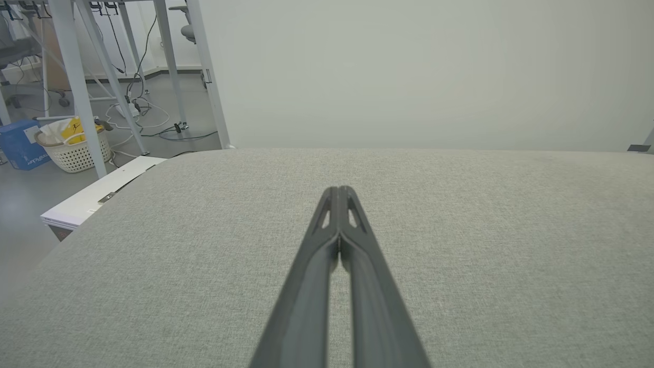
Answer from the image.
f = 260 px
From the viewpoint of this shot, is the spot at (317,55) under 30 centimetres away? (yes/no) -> no
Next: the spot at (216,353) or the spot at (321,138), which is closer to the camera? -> The spot at (216,353), I think.
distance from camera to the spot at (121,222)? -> 33.0 centimetres, roughly.
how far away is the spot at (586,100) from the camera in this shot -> The depth is 60.7 centimetres.
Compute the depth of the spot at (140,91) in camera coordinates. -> The depth is 217.8 centimetres.
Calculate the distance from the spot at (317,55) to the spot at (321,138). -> I'd say 21.7 centimetres.
